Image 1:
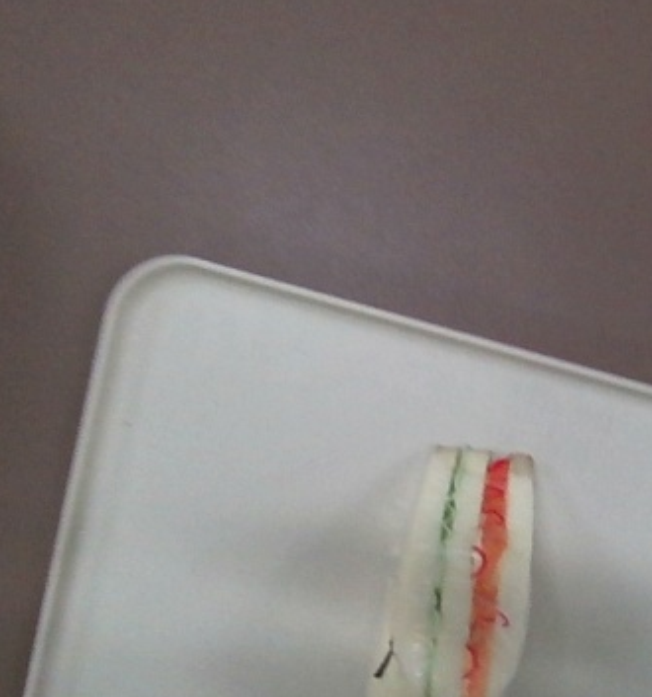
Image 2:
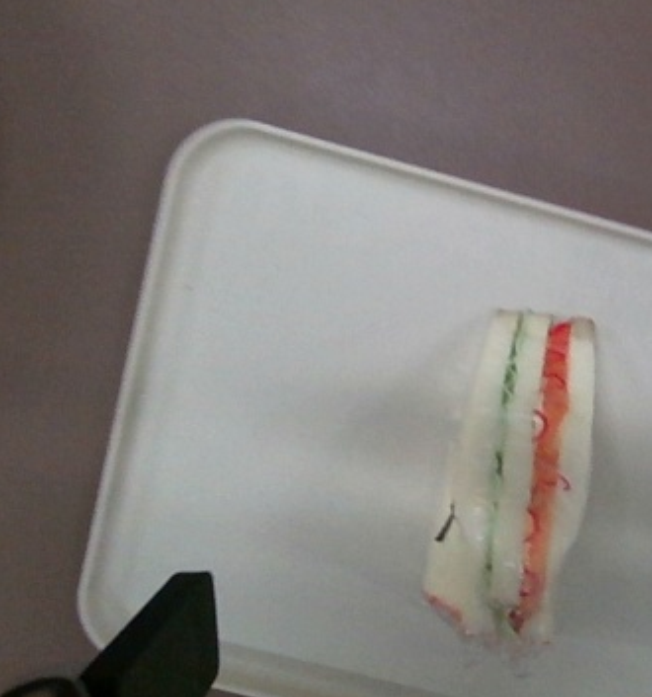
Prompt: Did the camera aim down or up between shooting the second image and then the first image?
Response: up

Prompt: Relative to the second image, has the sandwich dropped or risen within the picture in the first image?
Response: dropped

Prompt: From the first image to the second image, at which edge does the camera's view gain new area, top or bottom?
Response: bottom

